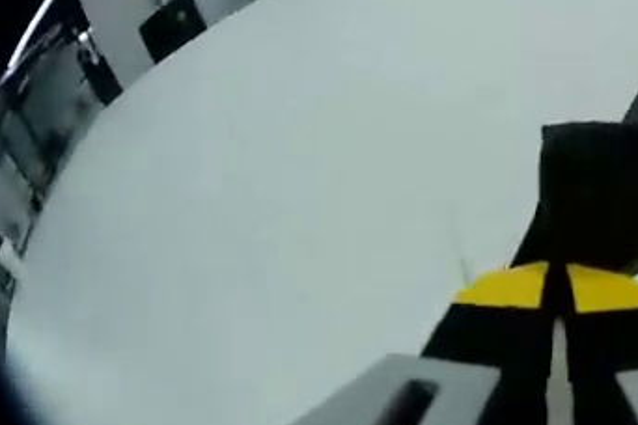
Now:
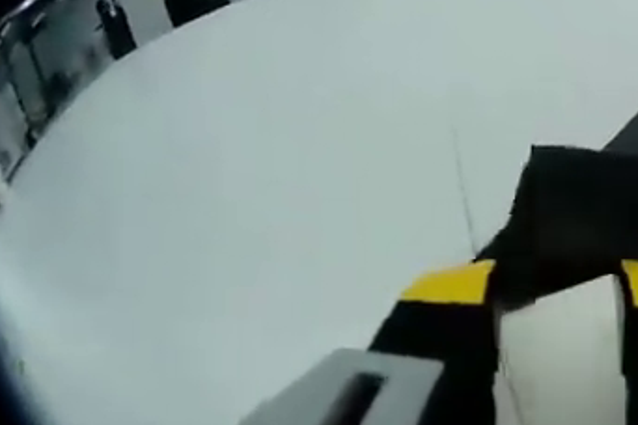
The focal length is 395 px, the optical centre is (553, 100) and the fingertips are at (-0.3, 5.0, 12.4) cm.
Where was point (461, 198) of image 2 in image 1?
[468, 197]
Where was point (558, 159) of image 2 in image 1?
[576, 136]
